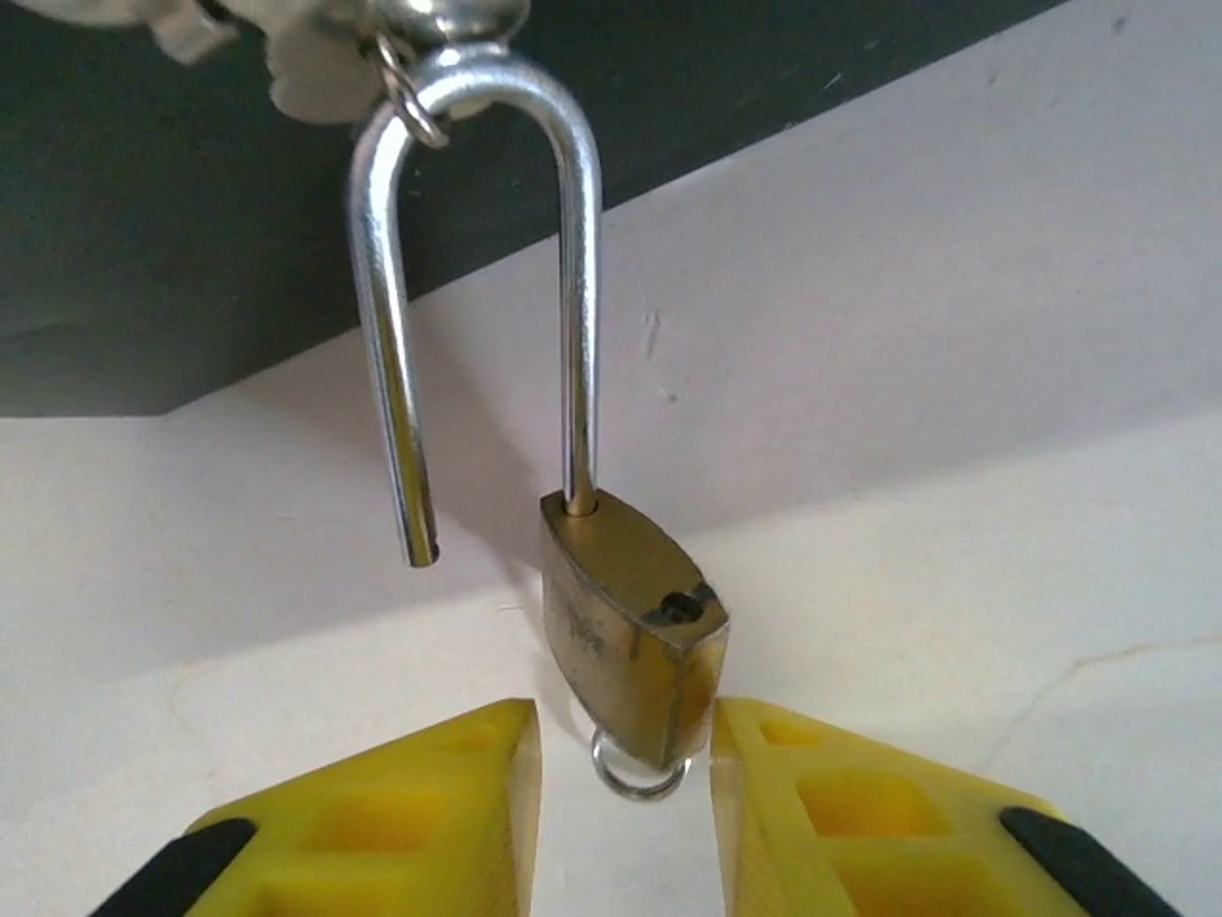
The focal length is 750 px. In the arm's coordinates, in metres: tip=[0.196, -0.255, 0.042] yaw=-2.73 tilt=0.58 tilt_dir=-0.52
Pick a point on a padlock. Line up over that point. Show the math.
Padlock: pixel (621, 619)
Where the gripper would land: (625, 733)
Error right in the image: about 0.003 m
Error up in the image: about 0.017 m
Image right, in the arm's axes = (cos(yaw), sin(yaw)) = (cos(-2.73), sin(-2.73)) = (-0.916, -0.400)
Image up, in the arm's axes = (-sin(yaw), cos(yaw)) = (0.400, -0.916)
Move = error right * image right + error up * image up = 0.003 * (-0.916, -0.400) + 0.017 * (0.400, -0.916) = (0.004, -0.017) m
Goal = tip + move = (0.196, -0.255) + (0.004, -0.017) = (0.200, -0.272) m
Length of the move = sqrt(0.004^2 + (-0.017)^2) = 0.017 m
Lined up already (within 0.02 m)? 0.017 < 0.02, so yes
